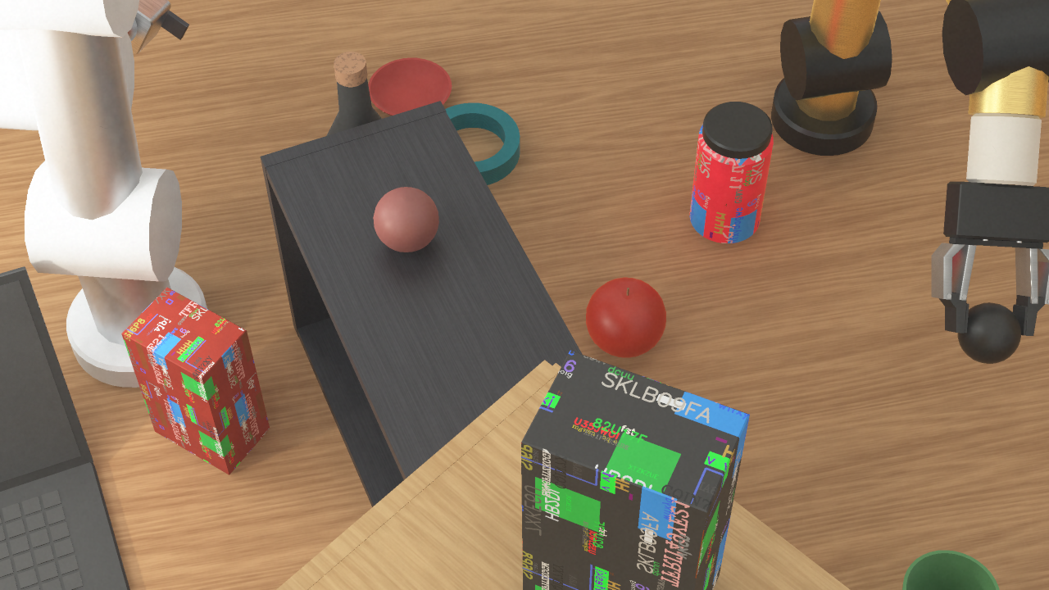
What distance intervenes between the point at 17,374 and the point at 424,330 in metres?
0.428

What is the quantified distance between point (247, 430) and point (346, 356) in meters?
0.135

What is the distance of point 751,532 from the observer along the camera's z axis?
951mm

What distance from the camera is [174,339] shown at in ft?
4.810

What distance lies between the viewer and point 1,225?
1769mm

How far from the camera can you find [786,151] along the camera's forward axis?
183.2 centimetres

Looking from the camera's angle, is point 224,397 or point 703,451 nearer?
point 703,451

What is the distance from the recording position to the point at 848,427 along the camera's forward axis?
5.252 feet

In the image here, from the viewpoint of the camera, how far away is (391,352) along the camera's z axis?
1.338 m

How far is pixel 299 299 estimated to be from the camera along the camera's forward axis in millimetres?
1628

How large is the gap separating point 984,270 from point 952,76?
306mm

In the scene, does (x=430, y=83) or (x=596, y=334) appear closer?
(x=596, y=334)

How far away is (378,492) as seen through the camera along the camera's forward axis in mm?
1541

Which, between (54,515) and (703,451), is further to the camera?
(54,515)

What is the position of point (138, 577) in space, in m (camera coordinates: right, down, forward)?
(-0.361, 0.264, 1.502)

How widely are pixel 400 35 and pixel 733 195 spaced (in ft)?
1.662

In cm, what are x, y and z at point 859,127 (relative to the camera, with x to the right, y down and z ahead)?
(37.7, -18.9, 180.6)
